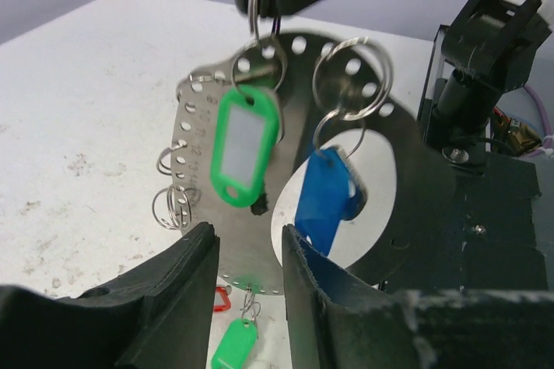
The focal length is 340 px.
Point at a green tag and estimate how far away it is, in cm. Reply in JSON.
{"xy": [239, 340], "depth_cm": 25.2}
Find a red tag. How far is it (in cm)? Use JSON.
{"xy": [222, 303], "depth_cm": 28.3}
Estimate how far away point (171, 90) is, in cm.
49.5
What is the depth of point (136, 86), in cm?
50.5
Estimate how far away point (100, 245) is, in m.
0.319
